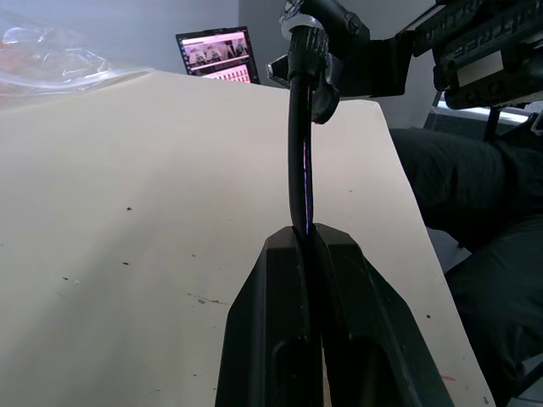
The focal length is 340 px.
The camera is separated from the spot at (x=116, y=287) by 18.7 cm.
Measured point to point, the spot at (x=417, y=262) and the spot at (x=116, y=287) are 19.4 cm apart.
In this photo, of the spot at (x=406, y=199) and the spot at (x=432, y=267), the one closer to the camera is the spot at (x=432, y=267).
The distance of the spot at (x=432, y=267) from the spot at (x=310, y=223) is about 17.3 cm.
